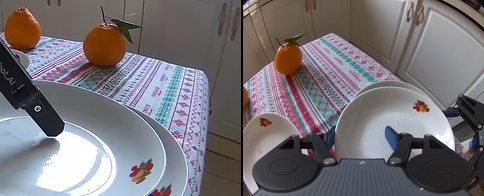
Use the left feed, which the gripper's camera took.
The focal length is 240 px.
Measured from the camera, the closer of the top plate at pixel (42, 153) and the bottom plate at pixel (173, 166) is the top plate.
Checking the point at (70, 154) against the point at (200, 63), the one with less depth is the point at (70, 154).
The depth at the point at (11, 94) is 146 millimetres.
